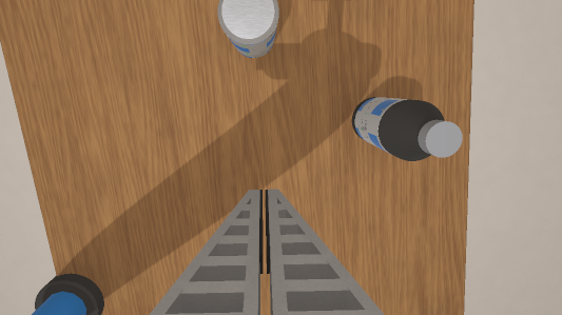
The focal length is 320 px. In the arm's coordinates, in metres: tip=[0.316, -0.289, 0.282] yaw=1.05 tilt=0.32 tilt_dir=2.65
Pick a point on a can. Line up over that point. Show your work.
Can: pixel (249, 17)
Spot straight below the gripper: (264, 117)
Error right in the picture: about -0.012 m
Error up in the picture: about 0.098 m
Picture right, in the arm's axes = (cos(yaw), sin(yaw)) = (cos(1.05), sin(1.05)) = (0.498, 0.867)
Picture up, in the arm's axes = (-sin(yaw), cos(yaw)) = (-0.867, 0.498)
Move = error right * picture right + error up * picture up = -0.012 * (0.498, 0.867) + 0.098 * (-0.867, 0.498) = (-0.091, 0.038) m
Target = tip + move = (0.316, -0.289) + (-0.091, 0.038) = (0.225, -0.251) m
Distance to move = sqrt((-0.091)^2 + 0.038^2) = 0.099 m
Lined up before the move (within 0.02 m)? 0.099 >= 0.02, so no
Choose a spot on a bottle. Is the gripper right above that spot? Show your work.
Bottle: pixel (406, 128)
Spot straight below the gripper: (264, 117)
Error right in the picture: about 0.128 m
Error up in the picture: about 0.002 m
Picture right, in the arm's axes = (cos(yaw), sin(yaw)) = (cos(1.05), sin(1.05)) = (0.498, 0.867)
Picture up, in the arm's axes = (-sin(yaw), cos(yaw)) = (-0.867, 0.498)
Move = error right * picture right + error up * picture up = 0.128 * (0.498, 0.867) + 0.002 * (-0.867, 0.498) = (0.062, 0.112) m
Target = tip + move = (0.316, -0.289) + (0.062, 0.112) = (0.378, -0.177) m
Distance to move = sqrt(0.062^2 + 0.112^2) = 0.128 m
Lined up (within 0.02 m)? 0.128 >= 0.02, so no
